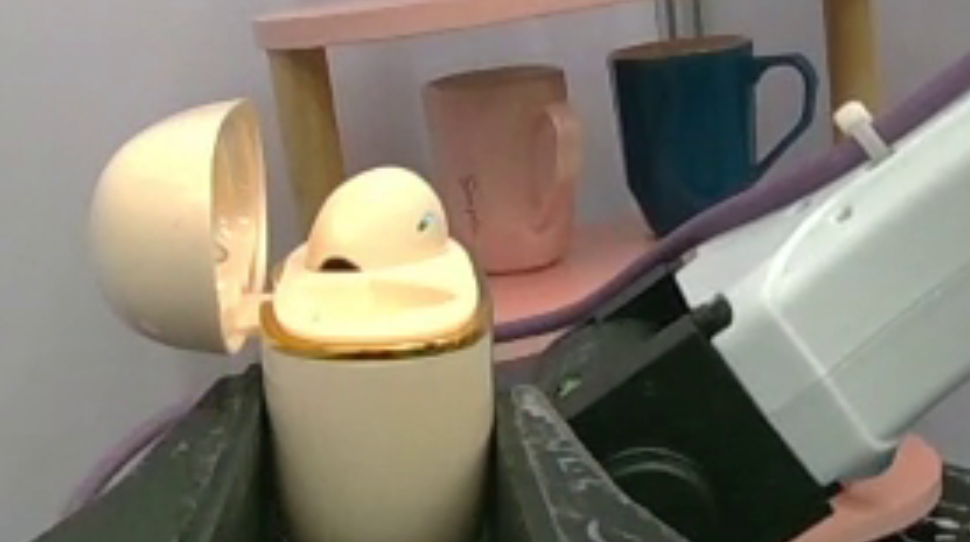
The actual distance between the earbud at column 383, row 215 and the charging case at column 369, row 330 is close to twelve millimetres.
The real-world width of the earbud at column 383, row 215 is close to twelve millimetres.
